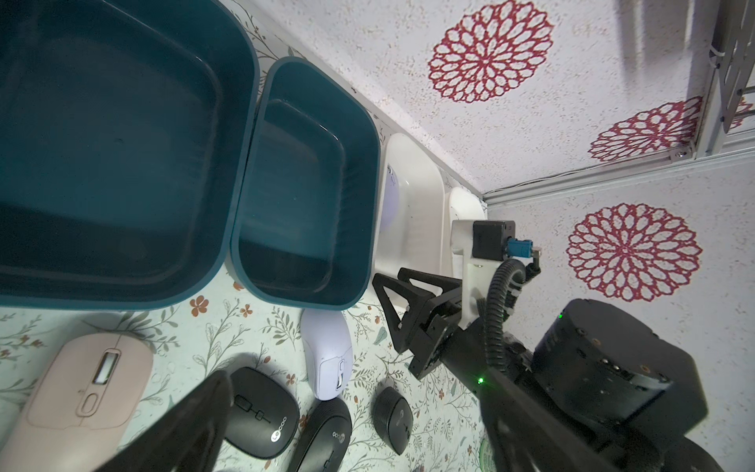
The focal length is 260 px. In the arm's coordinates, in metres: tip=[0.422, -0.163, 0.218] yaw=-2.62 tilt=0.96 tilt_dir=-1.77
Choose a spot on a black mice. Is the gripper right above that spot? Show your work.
Black mice: pixel (263, 415)
Where the gripper would land: (201, 325)
Gap right in the picture ≈ 0.053 m
Gap up in the picture ≈ -0.078 m
Picture right, in the arm's axes = (cos(yaw), sin(yaw)) = (cos(-2.62), sin(-2.62)) = (-0.867, -0.498)
Picture up, in the arm's axes = (-sin(yaw), cos(yaw)) = (0.498, -0.867)
Move = gap right * picture right + gap up * picture up = 0.053 * (-0.867, -0.498) + (-0.078) * (0.498, -0.867) = (-0.085, 0.041) m
Goal = tip + move = (0.422, -0.163) + (-0.085, 0.041) = (0.337, -0.122) m
Distance to move = sqrt((-0.085)^2 + 0.041^2) = 0.094 m
Lined up (within 0.02 m)? 0.094 >= 0.02, so no
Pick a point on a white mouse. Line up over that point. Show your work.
White mouse: pixel (328, 354)
Where the gripper would land: (201, 325)
Gap right in the picture ≈ 0.125 m
Gap up in the picture ≈ -0.037 m
Picture right, in the arm's axes = (cos(yaw), sin(yaw)) = (cos(-2.62), sin(-2.62)) = (-0.867, -0.498)
Picture up, in the arm's axes = (-sin(yaw), cos(yaw)) = (0.498, -0.867)
Move = gap right * picture right + gap up * picture up = 0.125 * (-0.867, -0.498) + (-0.037) * (0.498, -0.867) = (-0.127, -0.030) m
Goal = tip + move = (0.422, -0.163) + (-0.127, -0.030) = (0.295, -0.193) m
Distance to move = sqrt((-0.127)^2 + (-0.030)^2) = 0.130 m
Lined up before moving (within 0.02 m)? 0.130 >= 0.02, so no
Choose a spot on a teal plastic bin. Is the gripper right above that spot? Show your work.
Teal plastic bin: pixel (302, 235)
Where the gripper would land: (201, 325)
Gap right in the picture ≈ 0.105 m
Gap up in the picture ≈ 0.096 m
Picture right, in the arm's axes = (cos(yaw), sin(yaw)) = (cos(-2.62), sin(-2.62)) = (-0.867, -0.498)
Picture up, in the arm's axes = (-sin(yaw), cos(yaw)) = (0.498, -0.867)
Move = gap right * picture right + gap up * picture up = 0.105 * (-0.867, -0.498) + 0.096 * (0.498, -0.867) = (-0.043, -0.136) m
Goal = tip + move = (0.422, -0.163) + (-0.043, -0.136) = (0.379, -0.299) m
Distance to move = sqrt((-0.043)^2 + (-0.136)^2) = 0.143 m
Lined up (within 0.02 m)? 0.143 >= 0.02, so no
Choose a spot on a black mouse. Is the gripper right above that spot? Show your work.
Black mouse: pixel (391, 415)
Where the gripper would land: (201, 325)
Gap right in the picture ≈ 0.242 m
Gap up in the picture ≈ -0.131 m
Picture right, in the arm's axes = (cos(yaw), sin(yaw)) = (cos(-2.62), sin(-2.62)) = (-0.867, -0.498)
Picture up, in the arm's axes = (-sin(yaw), cos(yaw)) = (0.498, -0.867)
Move = gap right * picture right + gap up * picture up = 0.242 * (-0.867, -0.498) + (-0.131) * (0.498, -0.867) = (-0.275, -0.007) m
Goal = tip + move = (0.422, -0.163) + (-0.275, -0.007) = (0.147, -0.170) m
Distance to move = sqrt((-0.275)^2 + (-0.007)^2) = 0.275 m
Lined up (within 0.02 m)? 0.275 >= 0.02, so no
